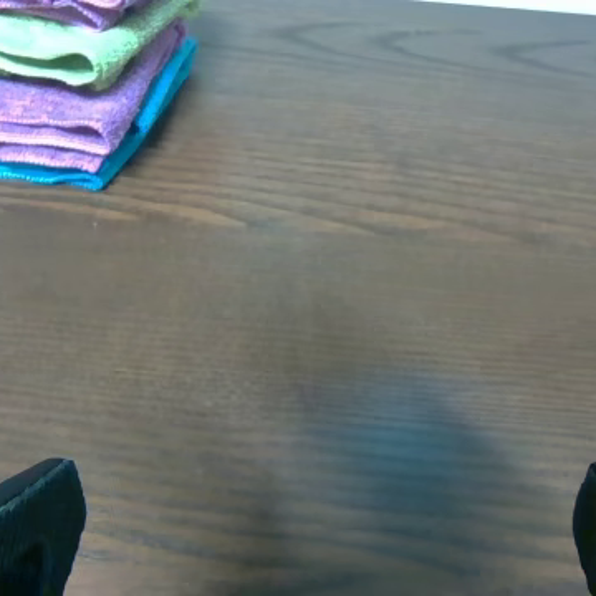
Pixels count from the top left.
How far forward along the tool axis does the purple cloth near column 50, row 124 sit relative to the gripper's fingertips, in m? It's 0.242 m.
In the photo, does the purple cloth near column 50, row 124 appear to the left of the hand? yes
